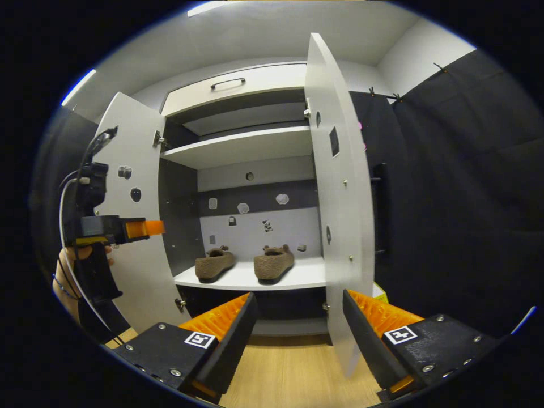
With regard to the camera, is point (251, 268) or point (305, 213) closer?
point (251, 268)

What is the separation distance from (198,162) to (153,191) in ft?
0.809

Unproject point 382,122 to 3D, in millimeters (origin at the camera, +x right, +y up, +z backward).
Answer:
(638, 568, -825)

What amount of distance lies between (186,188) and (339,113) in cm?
65.0

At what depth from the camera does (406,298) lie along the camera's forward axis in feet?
2.313

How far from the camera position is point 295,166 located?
0.715m

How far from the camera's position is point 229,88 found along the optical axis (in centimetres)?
47.3

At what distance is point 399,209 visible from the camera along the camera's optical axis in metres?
0.771

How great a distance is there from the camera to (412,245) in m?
0.735

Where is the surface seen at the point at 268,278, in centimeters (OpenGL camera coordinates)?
(-1.3, -21.8, -43.2)

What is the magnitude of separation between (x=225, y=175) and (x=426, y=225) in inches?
41.33

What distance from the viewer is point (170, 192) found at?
558 mm

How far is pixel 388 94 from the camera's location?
870 millimetres

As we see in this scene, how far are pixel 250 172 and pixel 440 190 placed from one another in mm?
930

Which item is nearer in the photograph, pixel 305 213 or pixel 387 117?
pixel 305 213

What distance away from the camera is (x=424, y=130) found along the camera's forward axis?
2.120ft

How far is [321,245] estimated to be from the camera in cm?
68.9

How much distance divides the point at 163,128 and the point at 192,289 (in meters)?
0.659

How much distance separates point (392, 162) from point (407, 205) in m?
0.277

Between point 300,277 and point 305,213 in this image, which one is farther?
point 305,213

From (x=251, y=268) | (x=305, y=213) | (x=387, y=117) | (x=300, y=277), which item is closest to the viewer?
(x=300, y=277)

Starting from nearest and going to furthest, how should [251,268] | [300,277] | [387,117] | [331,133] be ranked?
1. [331,133]
2. [300,277]
3. [251,268]
4. [387,117]

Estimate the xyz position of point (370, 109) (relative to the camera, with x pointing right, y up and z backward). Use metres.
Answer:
(0.576, 0.674, -0.844)
